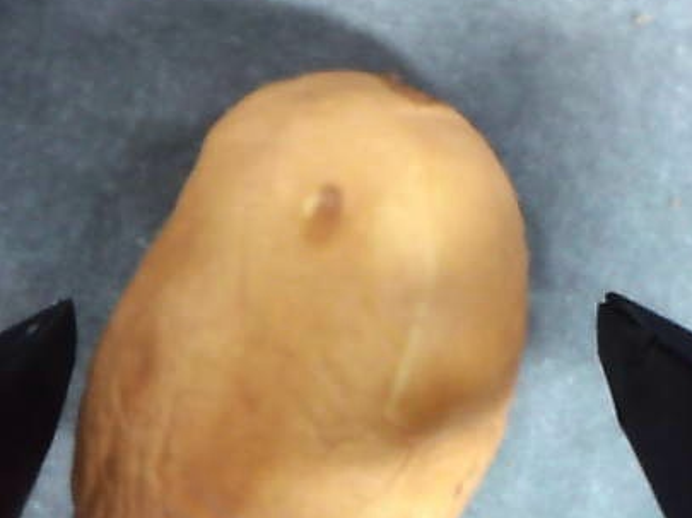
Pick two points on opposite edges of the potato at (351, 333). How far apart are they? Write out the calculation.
True size ≈ 5.9 cm
Edges: (112, 315), (523, 347)
Apparent size = √((523 - 112)² + (347 - 315)²) = 412 px
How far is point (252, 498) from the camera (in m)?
0.097
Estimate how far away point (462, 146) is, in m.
0.110
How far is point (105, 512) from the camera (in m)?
0.101
